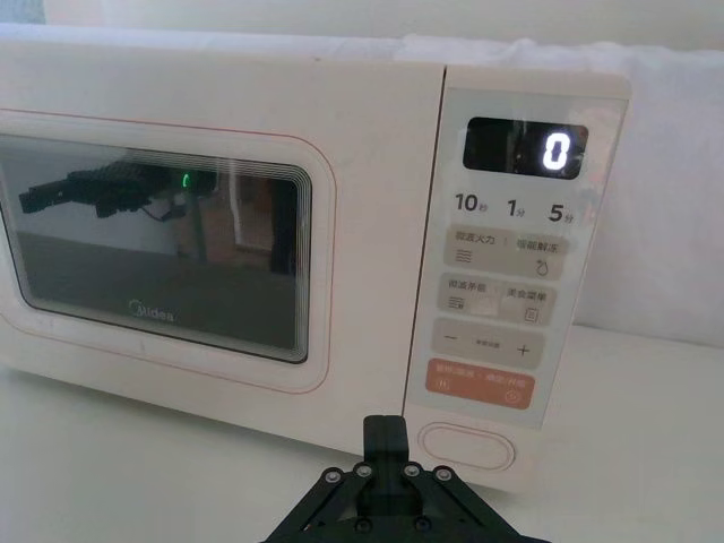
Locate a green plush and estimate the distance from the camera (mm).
Green plush not visible
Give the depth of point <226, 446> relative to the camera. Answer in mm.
315 mm
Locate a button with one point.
<467, 448>
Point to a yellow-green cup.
Not in this picture
